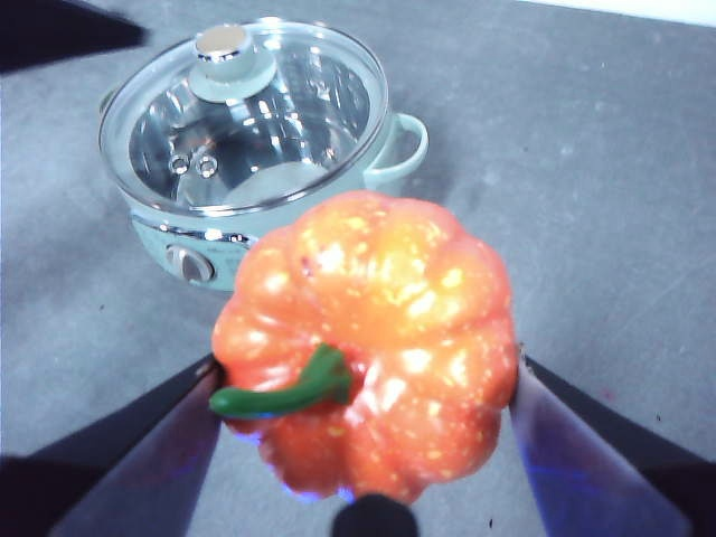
(1) Need depth of the pumpkin seen at (370, 346) from the camera.
Solution: It's roughly 12.3 centimeters from the lens.
(2) Is the spot at (488, 478) nearer to the camera than the spot at (358, 512), or the other way round?
Solution: The closer one is the spot at (358, 512).
(3) In this picture, how far from the camera is the spot at (440, 110)?
Solution: Roughly 60.4 centimeters.
(4) How much distance separates the camera from the spot at (524, 122)?
Solution: About 57.7 centimeters from the camera.
(5) Distance from camera: which is greater, the spot at (297, 293) or the spot at (546, 30)?
Solution: The spot at (546, 30), it's more distant.
